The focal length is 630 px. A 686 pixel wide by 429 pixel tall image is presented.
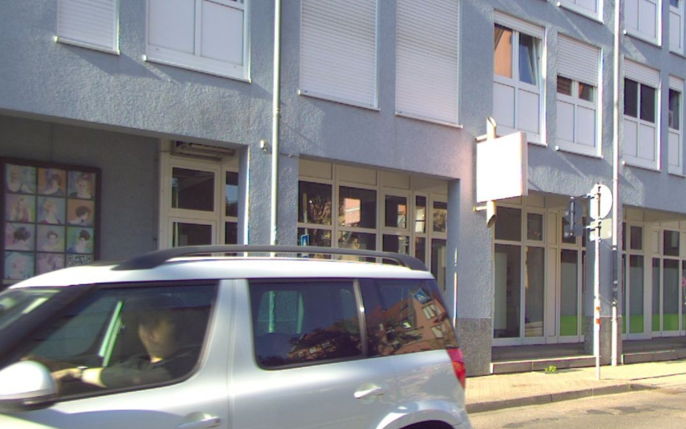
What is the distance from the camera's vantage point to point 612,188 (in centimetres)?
1332

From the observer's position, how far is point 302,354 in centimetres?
294

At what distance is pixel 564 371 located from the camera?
11600 mm

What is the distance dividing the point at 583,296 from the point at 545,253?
162 cm

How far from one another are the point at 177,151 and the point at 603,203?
7.19 m

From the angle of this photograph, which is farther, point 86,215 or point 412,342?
point 86,215

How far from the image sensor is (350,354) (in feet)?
10.2

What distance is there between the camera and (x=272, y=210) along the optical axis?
8.99 meters

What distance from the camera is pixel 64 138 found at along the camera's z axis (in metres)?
9.24

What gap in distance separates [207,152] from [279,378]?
7018 mm

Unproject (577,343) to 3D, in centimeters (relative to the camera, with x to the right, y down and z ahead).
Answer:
(541, 287, 1411)

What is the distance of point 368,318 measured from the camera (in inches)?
130

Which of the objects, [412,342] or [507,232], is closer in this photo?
[412,342]

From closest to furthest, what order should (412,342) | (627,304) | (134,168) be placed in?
(412,342), (134,168), (627,304)

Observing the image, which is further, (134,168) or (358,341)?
(134,168)

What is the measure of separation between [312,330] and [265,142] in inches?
248

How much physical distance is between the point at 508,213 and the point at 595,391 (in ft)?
20.7

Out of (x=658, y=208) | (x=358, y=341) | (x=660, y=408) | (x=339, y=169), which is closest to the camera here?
(x=358, y=341)

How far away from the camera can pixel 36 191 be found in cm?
889

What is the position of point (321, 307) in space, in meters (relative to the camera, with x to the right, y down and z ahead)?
(-0.11, 0.45, 3.15)

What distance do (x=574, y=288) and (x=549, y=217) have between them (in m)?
1.82

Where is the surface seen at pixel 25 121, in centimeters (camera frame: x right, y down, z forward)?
(-368, -102, 751)

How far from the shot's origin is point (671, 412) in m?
8.06
